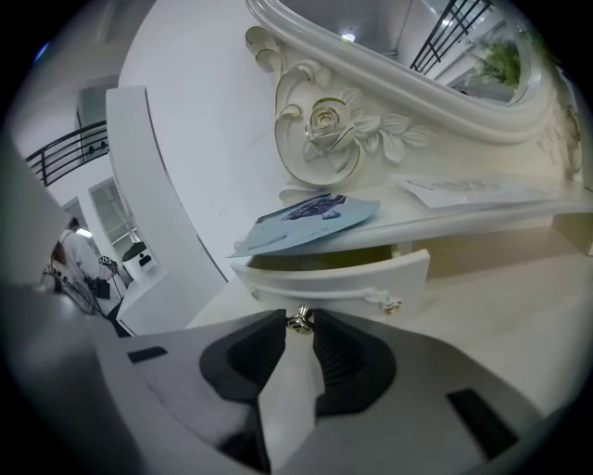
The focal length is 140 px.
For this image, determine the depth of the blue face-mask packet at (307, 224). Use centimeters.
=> About 10.7 cm
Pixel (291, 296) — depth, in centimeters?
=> About 11.0 cm
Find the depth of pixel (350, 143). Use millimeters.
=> About 148 mm
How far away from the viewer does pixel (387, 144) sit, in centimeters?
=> About 13.4 cm
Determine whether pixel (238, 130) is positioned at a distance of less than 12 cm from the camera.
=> No
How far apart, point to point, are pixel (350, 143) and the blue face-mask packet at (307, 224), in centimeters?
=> About 13.0 cm
